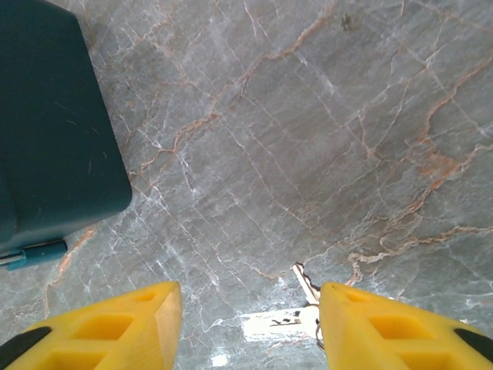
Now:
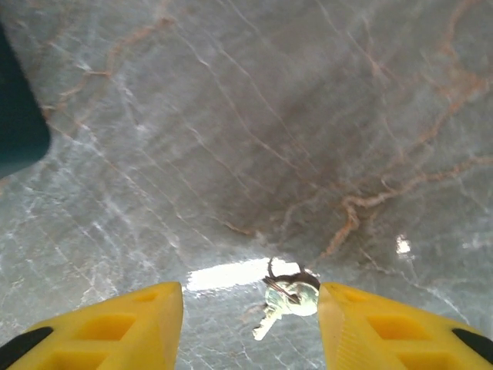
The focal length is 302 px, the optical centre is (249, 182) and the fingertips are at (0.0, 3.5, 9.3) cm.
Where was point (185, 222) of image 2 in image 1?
[223, 265]
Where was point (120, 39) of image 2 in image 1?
[183, 128]
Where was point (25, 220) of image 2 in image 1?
[109, 254]
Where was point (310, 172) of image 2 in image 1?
[321, 231]
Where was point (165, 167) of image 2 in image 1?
[210, 221]
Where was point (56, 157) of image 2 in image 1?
[134, 209]
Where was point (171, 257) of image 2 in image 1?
[212, 293]
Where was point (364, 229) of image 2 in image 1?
[367, 282]
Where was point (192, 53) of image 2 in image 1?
[232, 138]
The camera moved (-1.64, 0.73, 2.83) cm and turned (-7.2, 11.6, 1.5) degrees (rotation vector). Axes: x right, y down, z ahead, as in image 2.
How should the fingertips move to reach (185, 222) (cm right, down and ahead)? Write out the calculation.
In image 1: (223, 265)
Lens distortion: small
Corrected for the turn = (223, 265) rotated by (7.2, -11.6, -1.5) degrees = (163, 229)
Shift in x = 163 − 185 = -22 px
Pixels from centre = 163 − 249 = -86 px
Depth = (focal length × move right − pixels from centre × move ahead) / shift = (302 × (-1.64) − (-86) × 2.83) / (-22) = (-495.28 − (-243.38)) / (-22) = -251.9 / (-22) = 11.5 cm
Right of the camera = (x − centre x) × depth / focal length = (185 − 249) × 11.5 / 302 = -2.4 cm
Down from the camera = (y − centre y) × depth / focal length = (222 − 182) × 11.5 / 302 = 1.5 cm
Offset = (right, down, depth) − fingertips = (-2.4, 1.5, 11.5) − (0.0, 3.5, 9.3) = (-2.4, -2.0, 2.2) cm
Is that point where the fingertips would close? no
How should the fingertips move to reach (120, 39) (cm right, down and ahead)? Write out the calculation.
In image 1: (183, 128)
Lens distortion: small
Corrected for the turn = (183, 128) rotated by (7.2, -11.6, -1.5) degrees = (109, 85)
Shift in y = 85 − 39 = 46 px
Pixels from centre = 85 − 182 = -97 px
Depth = (focal length × move down − pixels from centre × move ahead) / shift = (302 × 0.73 − (-97) × 2.83) / 46 = (220.46 − (-274.51)) / 46 = 494.97 / 46 = 10.8 cm
Right of the camera = (x − centre x) × depth / focal length = (120 − 249) × 10.8 / 302 = -4.6 cm
Down from the camera = (y − centre y) × depth / focal length = (39 − 182) × 10.8 / 302 = -5.1 cm
Offset = (right, down, depth) − fingertips = (-4.6, -5.1, 10.8) − (0.0, 3.5, 9.3) = (-4.6, -8.6, 1.5) cm
Is that point where the fingertips would close? no
